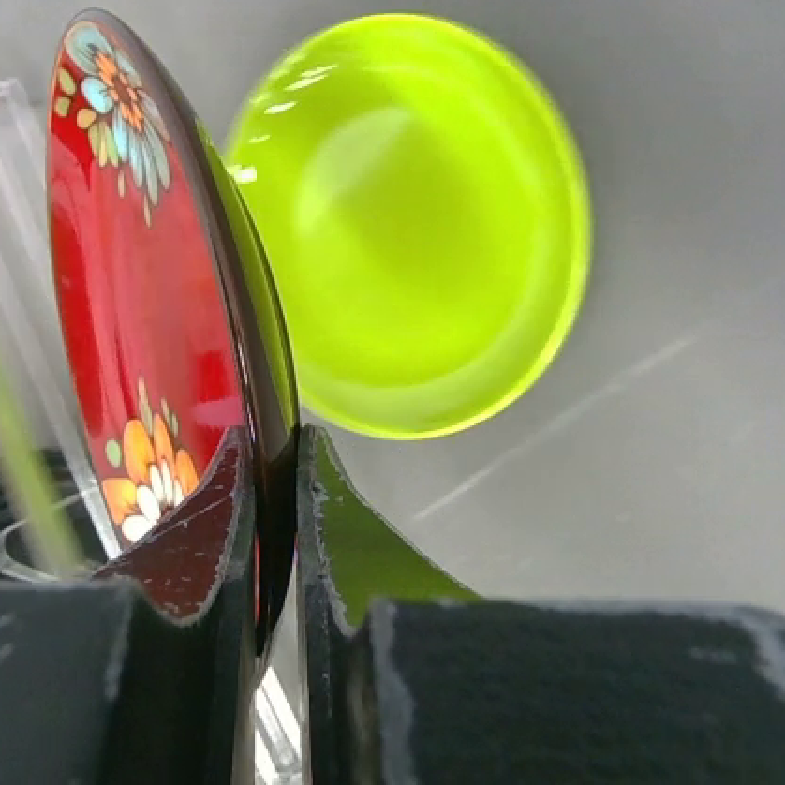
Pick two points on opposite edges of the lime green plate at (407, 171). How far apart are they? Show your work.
True size ≈ 14.5 cm
Edges: (361, 19), (483, 419)
Apparent size = √((483 - 361)² + (419 - 19)²) = 418 px
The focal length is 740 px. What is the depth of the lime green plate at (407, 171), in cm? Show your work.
Distance from the camera = focal length · true size / apparent size = 740 · 14.5 / 418 = 25.7 cm
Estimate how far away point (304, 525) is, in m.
0.094
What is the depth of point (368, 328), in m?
0.291
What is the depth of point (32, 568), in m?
0.326
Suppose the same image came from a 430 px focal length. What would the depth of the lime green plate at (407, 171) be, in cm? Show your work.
Distance from the camera = focal length · true size / apparent size = 430 · 14.5 / 418 = 14.9 cm
